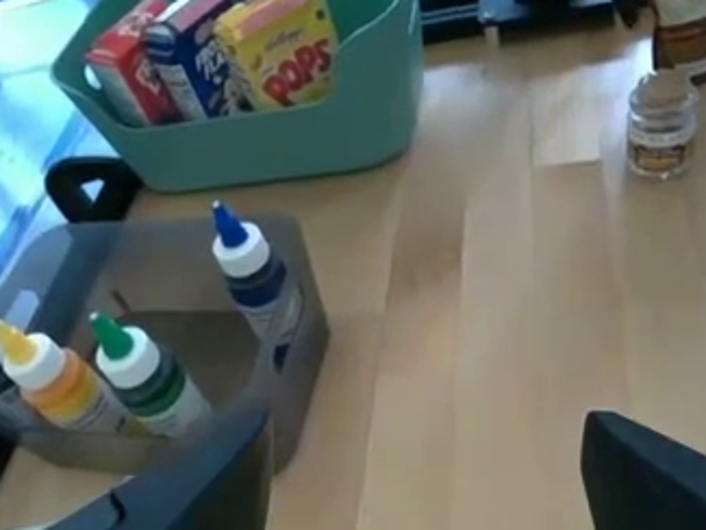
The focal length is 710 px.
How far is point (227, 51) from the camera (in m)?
0.495
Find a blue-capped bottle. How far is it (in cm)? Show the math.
Pixel: (255, 268)
Endpoints: (213, 209), (293, 336)
Span in pixels = sqrt((293 - 213)^2 + (336 - 209)^2) = 150 px
Actual span: about 8.2 cm
Distance from the camera = focal length * actual span / span in pixels = 710 * 8.2 / 150 = 38.8 cm
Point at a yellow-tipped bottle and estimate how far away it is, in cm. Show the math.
Pixel: (66, 394)
Endpoints: (29, 402), (76, 355)
Span in pixels = sqrt((76 - 29)^2 + (402 - 355)^2) = 66 px
Actual span: about 3.4 cm
Distance from the camera = focal length * actual span / span in pixels = 710 * 3.4 / 66 = 36.6 cm
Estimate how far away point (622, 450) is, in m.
0.091
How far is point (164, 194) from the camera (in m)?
0.596
